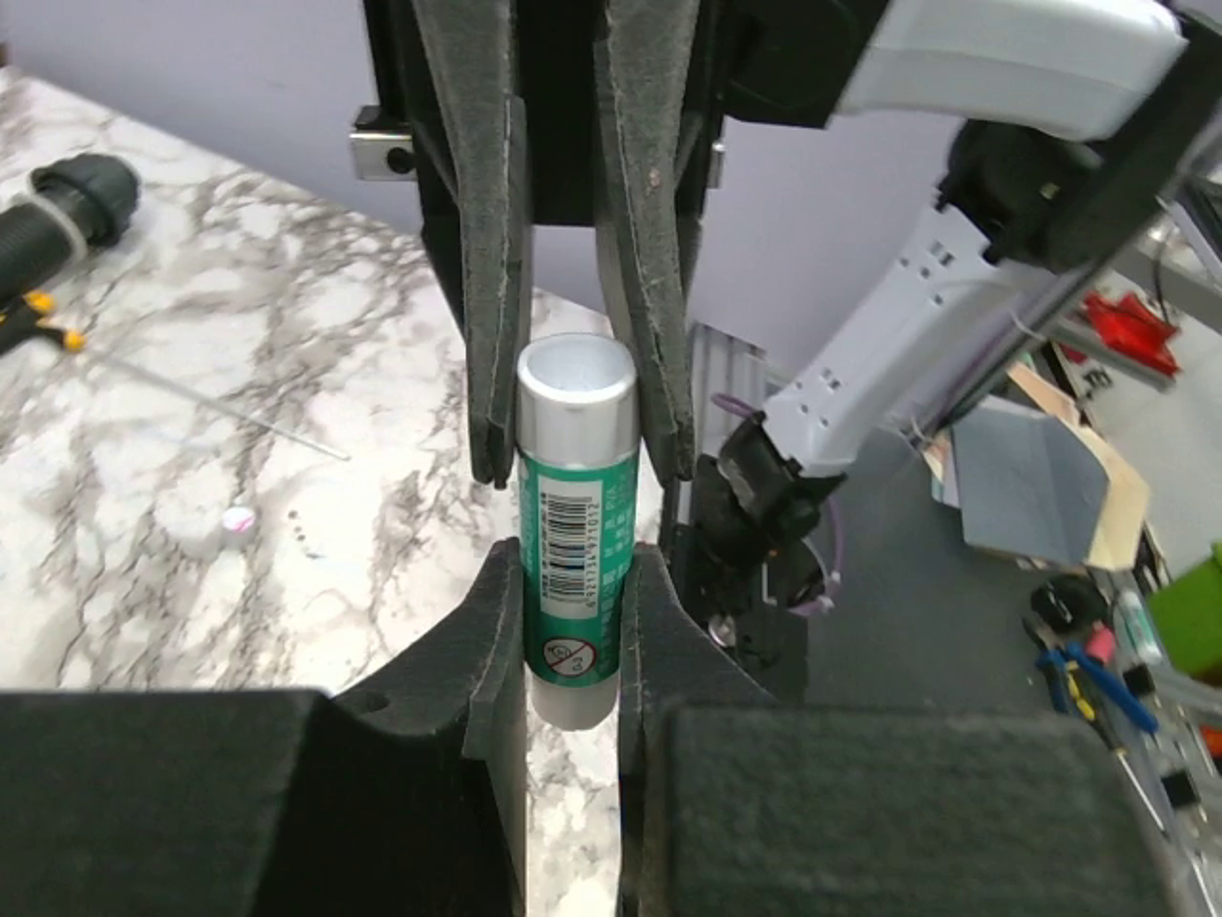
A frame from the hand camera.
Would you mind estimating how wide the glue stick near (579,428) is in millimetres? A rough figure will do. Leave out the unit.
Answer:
18
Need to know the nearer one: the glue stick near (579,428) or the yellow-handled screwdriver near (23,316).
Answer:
glue stick
